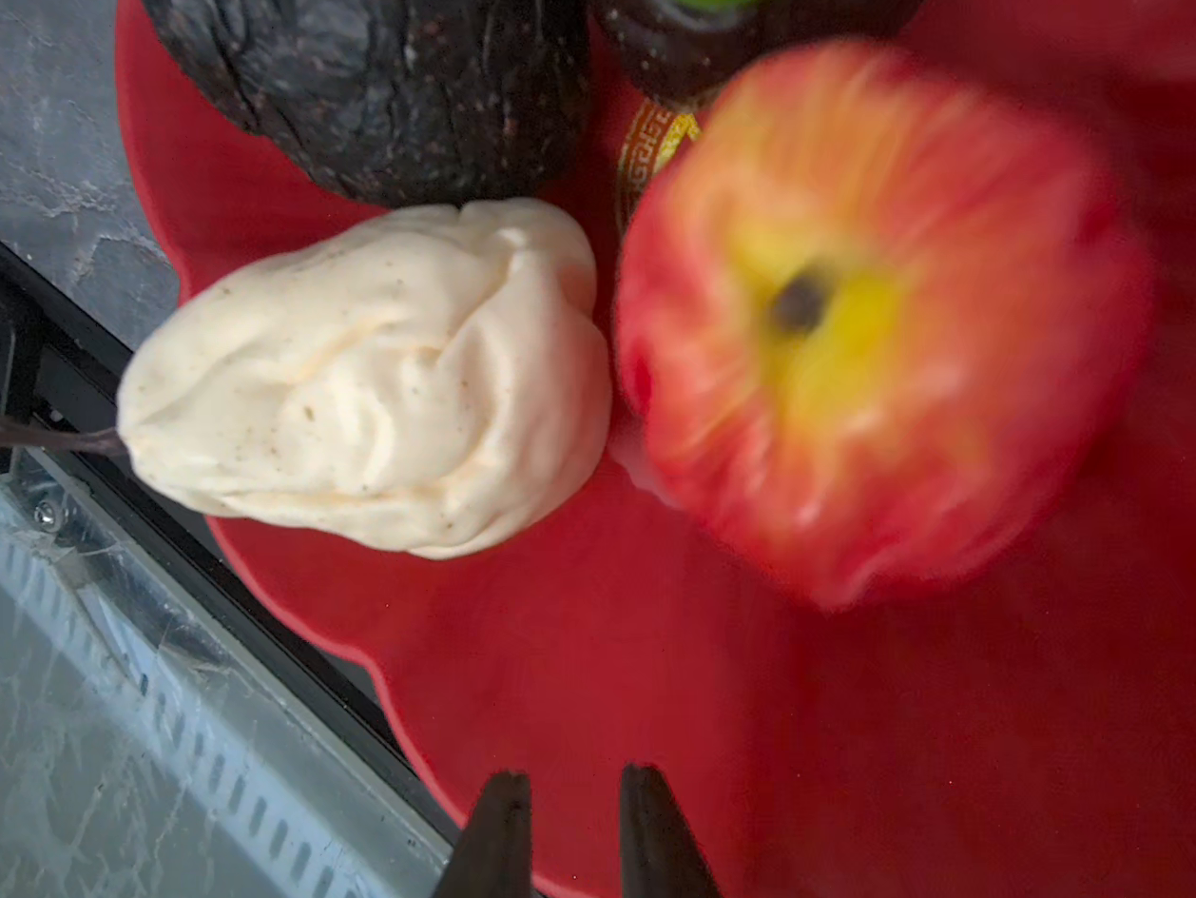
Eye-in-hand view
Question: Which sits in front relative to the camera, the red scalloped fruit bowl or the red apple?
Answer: the red apple

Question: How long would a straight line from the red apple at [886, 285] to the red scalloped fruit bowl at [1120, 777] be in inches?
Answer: 3.2 inches

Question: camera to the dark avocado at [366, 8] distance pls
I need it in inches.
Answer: 3.9 inches

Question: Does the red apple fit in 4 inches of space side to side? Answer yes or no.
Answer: yes

